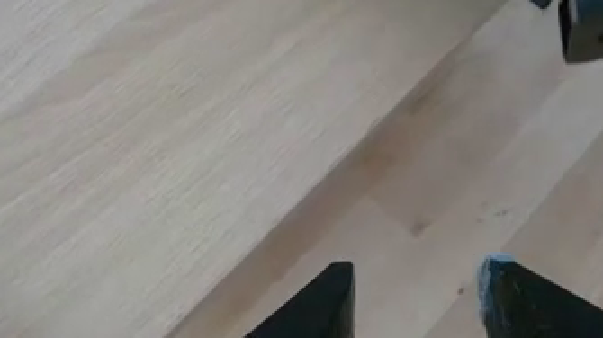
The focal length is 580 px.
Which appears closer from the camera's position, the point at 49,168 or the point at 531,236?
the point at 49,168

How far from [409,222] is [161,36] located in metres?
0.207

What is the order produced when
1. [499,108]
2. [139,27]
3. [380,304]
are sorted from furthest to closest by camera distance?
[499,108], [380,304], [139,27]

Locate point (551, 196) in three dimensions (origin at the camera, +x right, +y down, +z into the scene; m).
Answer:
(0.179, 0.020, 0.400)

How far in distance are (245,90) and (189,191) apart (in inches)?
2.05

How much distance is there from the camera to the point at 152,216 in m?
0.249

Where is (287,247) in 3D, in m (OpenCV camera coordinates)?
(-0.009, 0.052, 0.392)

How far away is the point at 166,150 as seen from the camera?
258 millimetres

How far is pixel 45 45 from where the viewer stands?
27.5 cm

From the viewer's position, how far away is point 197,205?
0.820ft

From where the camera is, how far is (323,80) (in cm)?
26.8

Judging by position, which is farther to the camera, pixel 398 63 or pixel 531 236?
pixel 531 236

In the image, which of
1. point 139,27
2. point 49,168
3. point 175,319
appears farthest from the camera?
point 139,27

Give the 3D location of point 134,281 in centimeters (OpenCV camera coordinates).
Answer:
(-6.6, 4.5, 24.0)

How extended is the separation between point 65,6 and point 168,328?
0.512ft

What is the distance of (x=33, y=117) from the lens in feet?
0.865

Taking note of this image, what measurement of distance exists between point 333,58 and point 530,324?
20.6 cm

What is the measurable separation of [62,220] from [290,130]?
0.101m

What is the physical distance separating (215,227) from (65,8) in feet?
0.417

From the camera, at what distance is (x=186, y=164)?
0.839 feet

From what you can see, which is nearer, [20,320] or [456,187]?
[20,320]

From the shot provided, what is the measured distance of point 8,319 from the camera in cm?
23.7

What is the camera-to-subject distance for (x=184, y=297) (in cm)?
23.8
